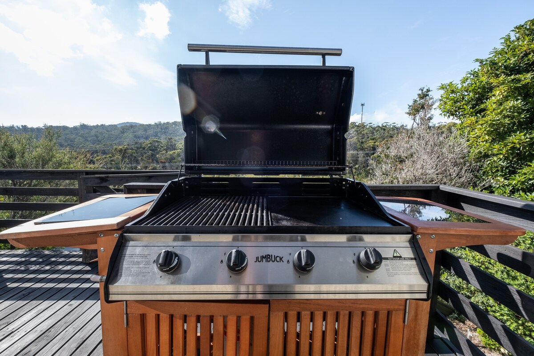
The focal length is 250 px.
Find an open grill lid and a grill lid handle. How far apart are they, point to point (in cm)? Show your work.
Open grill lid: pixel (265, 119), depth ~ 109.6 cm
Grill lid handle: pixel (263, 50), depth ~ 95.1 cm
Gap in the image plane ~ 23.0 cm
Depth gap = 109.6 - 95.1 = 14.5 cm
Distance = sqrt(gap in the image plane**2 + depth gap**2) = sqrt(23.0**2 + 14.5**2) = 27.2 cm
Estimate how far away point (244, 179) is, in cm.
108.0
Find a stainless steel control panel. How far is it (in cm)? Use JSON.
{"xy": [266, 270], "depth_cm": 63.8}
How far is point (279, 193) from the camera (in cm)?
107.9
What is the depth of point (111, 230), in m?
0.697
